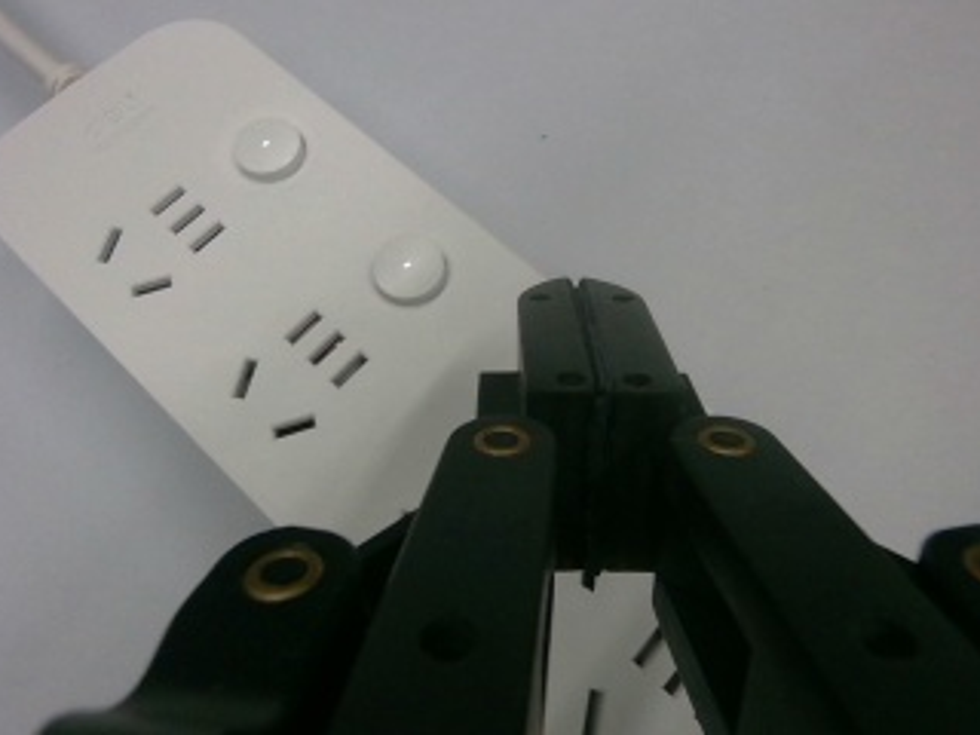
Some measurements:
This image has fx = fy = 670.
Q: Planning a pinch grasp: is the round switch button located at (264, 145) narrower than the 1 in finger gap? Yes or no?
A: Yes
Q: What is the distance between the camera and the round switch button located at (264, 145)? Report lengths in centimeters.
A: Approx. 13.8 cm
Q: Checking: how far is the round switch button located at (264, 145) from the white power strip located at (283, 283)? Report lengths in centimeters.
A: Approx. 3.2 cm
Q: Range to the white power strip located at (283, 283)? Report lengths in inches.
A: Approx. 5.1 in
